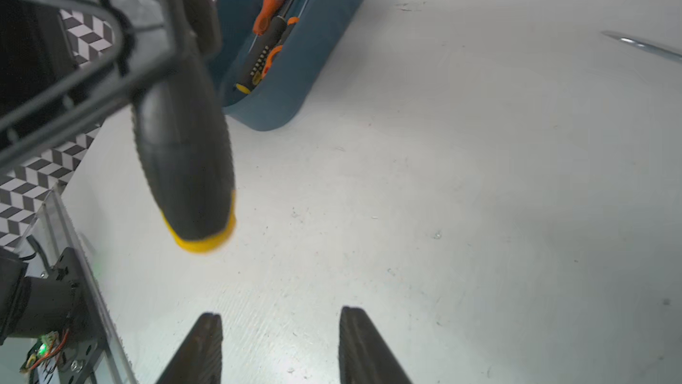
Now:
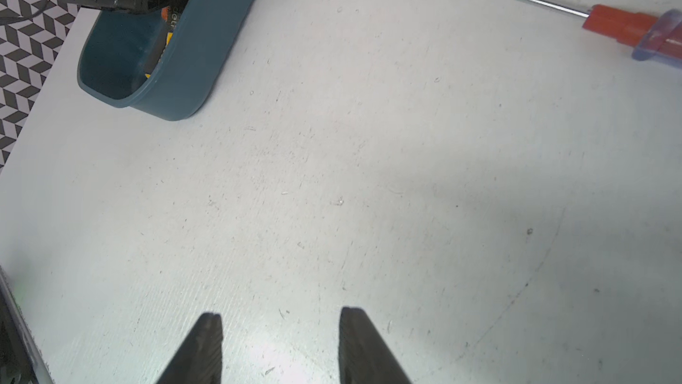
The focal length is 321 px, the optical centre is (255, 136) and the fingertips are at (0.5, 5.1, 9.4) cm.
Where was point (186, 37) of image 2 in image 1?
[286, 57]
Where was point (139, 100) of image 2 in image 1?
[233, 108]
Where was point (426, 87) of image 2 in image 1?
[541, 132]
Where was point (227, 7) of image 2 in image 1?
[325, 31]
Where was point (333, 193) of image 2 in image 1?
[430, 226]
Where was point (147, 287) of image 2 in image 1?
[224, 284]
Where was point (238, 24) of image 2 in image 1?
[331, 46]
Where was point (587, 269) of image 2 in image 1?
out of view
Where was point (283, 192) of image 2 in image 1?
[373, 216]
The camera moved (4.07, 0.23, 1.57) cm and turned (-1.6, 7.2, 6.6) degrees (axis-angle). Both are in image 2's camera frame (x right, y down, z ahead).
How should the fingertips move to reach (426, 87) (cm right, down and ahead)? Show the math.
Same point in image 1: (541, 132)
Lens distortion: small
With the camera's turn undone = (541, 132) rotated by (1.6, -7.2, -6.6) degrees = (474, 96)
Shift in x = 474 - 426 = 48 px
Pixels from centre = 474 - 255 = 219 px
Depth = (focal length * move right - pixels from centre * move ahead) / shift = (321 * 4.07 - 219 * 1.57) / 48 = (1306.47 - 343.83) / 48 = 962.64 / 48 = 20.1 cm
Right of the camera ~ 10.6 cm
Down from the camera ~ -2.9 cm
Offset = (right, down, depth) - fingertips = (10.6, -2.9, 20.1) - (0.5, 5.1, 9.4) = (10.1, -8.0, 10.7) cm
If I closed now, would that point be between the fingertips? no
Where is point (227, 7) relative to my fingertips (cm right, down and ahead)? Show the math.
Same point in image 1: (325, 31)
Lens distortion: small
With the camera's turn undone = (325, 31) rotated by (1.6, -7.2, -6.6) degrees = (271, 18)
Shift in x = 271 - 227 = 44 px
Pixels from centre = 271 - 255 = 16 px
Depth = (focal length * move right - pixels from centre * move ahead) / shift = (321 * 4.07 - 16 * 1.57) / 44 = (1306.47 - 25.12) / 44 = 1281.35 / 44 = 29.1 cm
Right of the camera ~ -2.6 cm
Down from the camera ~ -10.9 cm
Offset = (right, down, depth) - fingertips = (-2.6, -10.9, 29.1) - (0.5, 5.1, 9.4) = (-3.1, -16.0, 19.7) cm
If I closed now, would that point be between the fingertips? no
